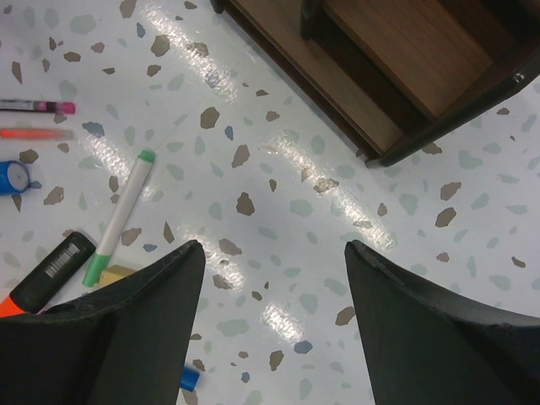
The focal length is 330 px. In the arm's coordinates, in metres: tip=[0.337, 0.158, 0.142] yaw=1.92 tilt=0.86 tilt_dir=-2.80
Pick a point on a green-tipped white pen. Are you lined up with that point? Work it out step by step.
Green-tipped white pen: at (141, 169)
Where the gripper would land if it went straight down: (274, 226)
Gap right in the picture ≈ -0.108 m
Gap up in the picture ≈ 0.047 m
Picture right, in the arm's axes = (cos(yaw), sin(yaw)) = (cos(1.92), sin(1.92)) = (-0.342, 0.940)
Picture up, in the arm's axes = (-sin(yaw), cos(yaw)) = (-0.940, -0.342)
Move = gap right * picture right + gap up * picture up = -0.108 * (-0.342, 0.940) + 0.047 * (-0.940, -0.342) = (-0.007, -0.118) m
New position = tip + move = (0.337, 0.158) + (-0.007, -0.118) = (0.330, 0.040) m
Length of the move = sqrt((-0.007)^2 + (-0.118)^2) = 0.118 m
Lined up (within 0.02 m)? 0.118 >= 0.02, so no
